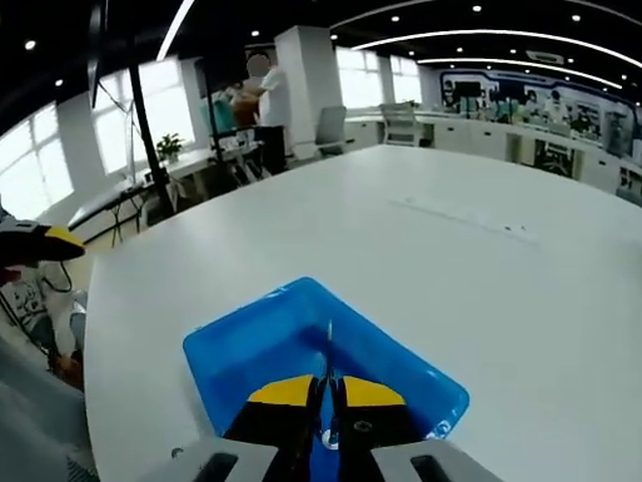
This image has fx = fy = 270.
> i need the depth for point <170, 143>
About 8.0 feet.
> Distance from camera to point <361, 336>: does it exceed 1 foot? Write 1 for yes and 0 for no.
0
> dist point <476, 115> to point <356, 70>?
About 7.9 feet.
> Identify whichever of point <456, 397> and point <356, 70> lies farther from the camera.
Point <356, 70>.
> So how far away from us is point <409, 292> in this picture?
About 0.9 feet.
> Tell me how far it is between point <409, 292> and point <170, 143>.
About 9.9 feet.
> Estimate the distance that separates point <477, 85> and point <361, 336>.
About 16.1 feet.
